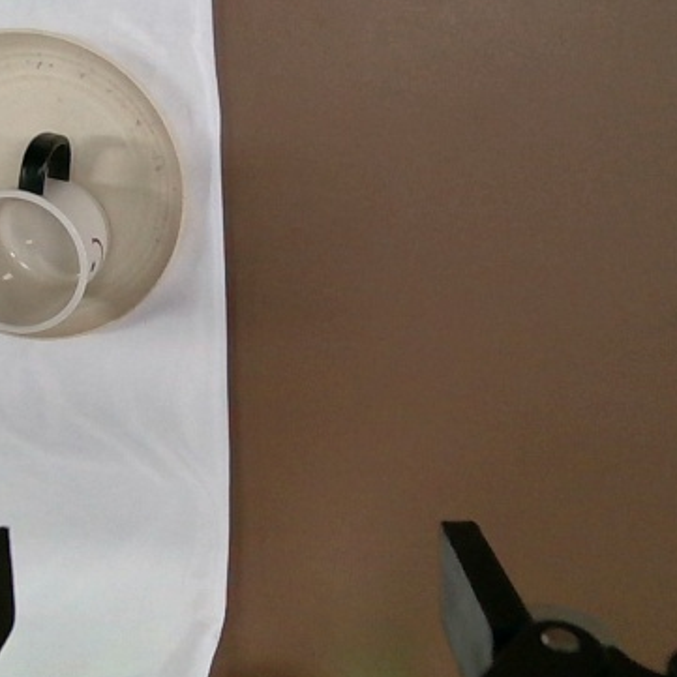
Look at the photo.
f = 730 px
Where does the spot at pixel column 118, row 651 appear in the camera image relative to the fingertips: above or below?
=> Below.
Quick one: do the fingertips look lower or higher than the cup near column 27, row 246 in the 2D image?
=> Lower.
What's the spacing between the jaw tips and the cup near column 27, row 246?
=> 17.1 inches.
